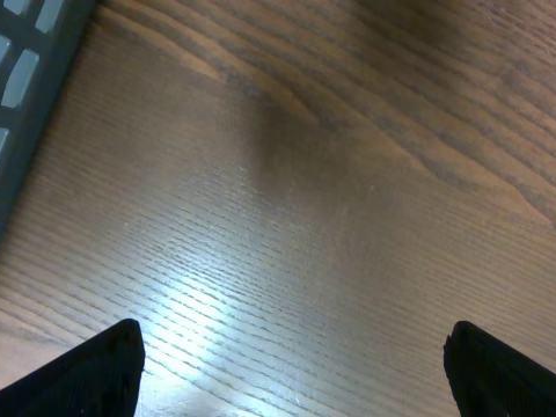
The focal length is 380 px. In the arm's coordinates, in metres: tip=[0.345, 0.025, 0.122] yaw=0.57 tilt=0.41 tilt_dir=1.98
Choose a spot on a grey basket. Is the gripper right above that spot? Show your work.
Grey basket: pixel (0, 44)
Spot straight below the gripper: (275, 252)
Error right in the picture ~ -0.106 m
Error up in the picture ~ 0.092 m
Picture right, in the arm's axes = (cos(yaw), sin(yaw)) = (cos(0.57), sin(0.57)) = (0.842, 0.540)
Picture up, in the arm's axes = (-sin(yaw), cos(yaw)) = (-0.540, 0.842)
Move = error right * picture right + error up * picture up = -0.106 * (0.842, 0.540) + 0.092 * (-0.540, 0.842) = (-0.139, 0.020) m
Target = tip + move = (0.345, 0.025) + (-0.139, 0.020) = (0.206, 0.045) m
Length of the move = sqrt((-0.139)**2 + 0.020**2) = 0.140 m
Lined up (within 0.02 m)? 0.140 >= 0.02, so no
